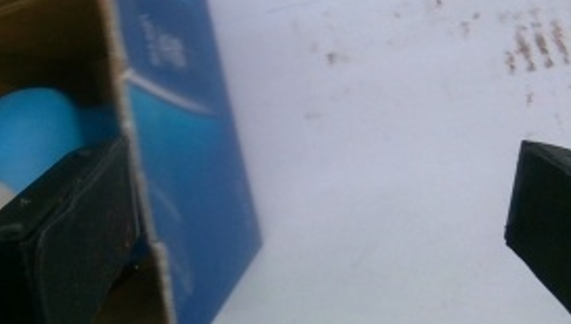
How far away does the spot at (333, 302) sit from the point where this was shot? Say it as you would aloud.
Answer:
thirty-two centimetres
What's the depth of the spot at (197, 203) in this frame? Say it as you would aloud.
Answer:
twenty-one centimetres
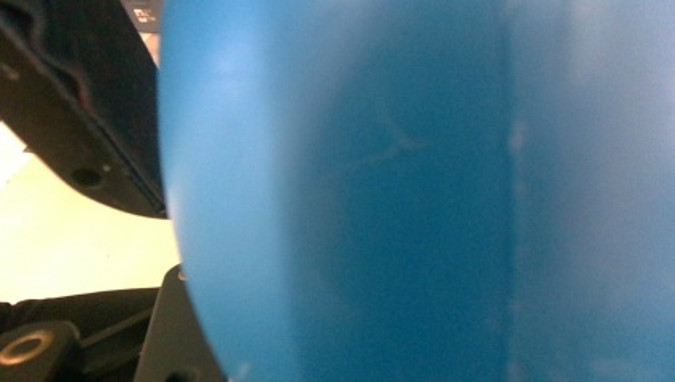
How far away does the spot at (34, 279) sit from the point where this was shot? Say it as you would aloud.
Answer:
ninety-nine centimetres
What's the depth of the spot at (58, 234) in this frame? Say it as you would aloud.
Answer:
one hundred nine centimetres
